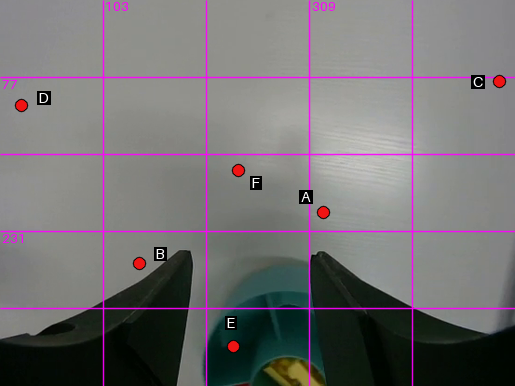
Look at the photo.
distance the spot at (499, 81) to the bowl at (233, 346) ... 366 millimeters
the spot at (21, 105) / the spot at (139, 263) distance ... 211 millimeters
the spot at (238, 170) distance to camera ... 378 millimeters
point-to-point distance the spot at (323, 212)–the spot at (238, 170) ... 96 millimeters
